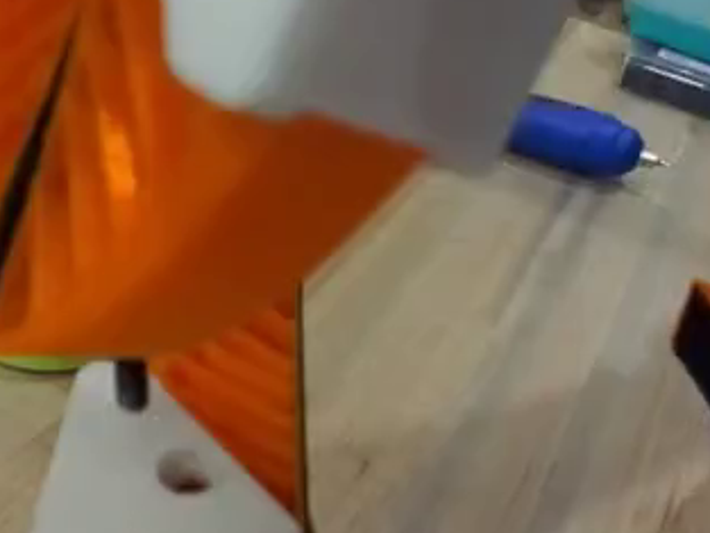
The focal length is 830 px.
In terms of distance to the camera, between the white holder at (x=166, y=525) and the blue screwdriver at (x=572, y=134) the larger belongs to the blue screwdriver.
Along the camera's viewing axis, the surface at (x=184, y=5) is 79 millimetres out.
Looking through the camera, the surface at (x=488, y=139) is about 97 millimetres away.
As for the surface at (x=112, y=155) and the surface at (x=318, y=339), the farther away is the surface at (x=318, y=339).
Between the surface at (x=21, y=73) and the surface at (x=531, y=286), the object deeper in the scene is the surface at (x=531, y=286).
From where the picture was taken, the surface at (x=155, y=525) is about 108 millimetres away.
